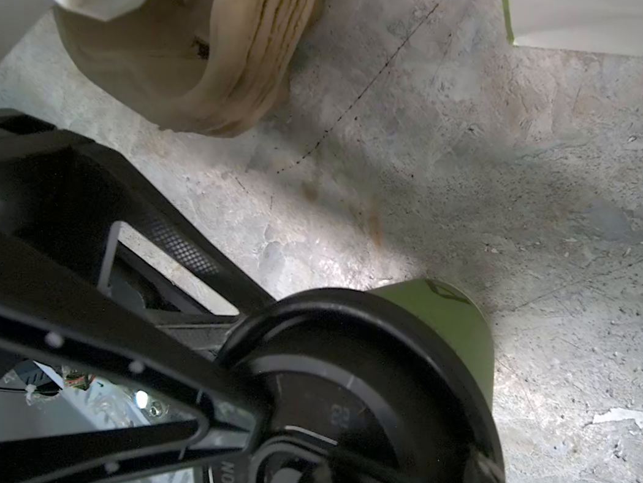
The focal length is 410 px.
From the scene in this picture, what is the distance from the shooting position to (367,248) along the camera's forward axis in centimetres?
22.0

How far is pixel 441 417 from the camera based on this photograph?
0.091 metres

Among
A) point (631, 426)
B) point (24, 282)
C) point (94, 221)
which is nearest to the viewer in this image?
point (24, 282)

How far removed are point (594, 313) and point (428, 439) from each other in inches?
5.07

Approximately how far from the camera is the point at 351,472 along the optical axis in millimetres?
93

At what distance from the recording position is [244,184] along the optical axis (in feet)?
0.840

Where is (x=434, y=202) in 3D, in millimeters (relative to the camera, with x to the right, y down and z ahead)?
(58, -18, 200)

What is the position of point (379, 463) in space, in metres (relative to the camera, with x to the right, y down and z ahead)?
(0.013, 0.046, 0.091)

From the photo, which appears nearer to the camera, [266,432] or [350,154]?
[266,432]

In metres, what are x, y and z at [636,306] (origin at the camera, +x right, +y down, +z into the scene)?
(0.136, 0.026, 0.158)

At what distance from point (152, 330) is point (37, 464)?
3.6 centimetres

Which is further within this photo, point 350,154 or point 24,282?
point 350,154

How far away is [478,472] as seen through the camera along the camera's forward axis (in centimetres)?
8.0

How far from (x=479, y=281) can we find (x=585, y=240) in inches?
1.98

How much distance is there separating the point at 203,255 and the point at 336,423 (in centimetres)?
7.1

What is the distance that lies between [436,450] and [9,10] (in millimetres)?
129

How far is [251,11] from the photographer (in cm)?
15.8

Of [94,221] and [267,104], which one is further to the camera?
[267,104]

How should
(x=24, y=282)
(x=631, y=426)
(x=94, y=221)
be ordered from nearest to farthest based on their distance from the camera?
1. (x=24, y=282)
2. (x=94, y=221)
3. (x=631, y=426)

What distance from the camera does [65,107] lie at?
12.81 inches

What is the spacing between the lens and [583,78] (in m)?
0.163

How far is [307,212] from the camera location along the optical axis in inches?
9.30

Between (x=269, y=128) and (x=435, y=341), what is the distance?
0.583ft
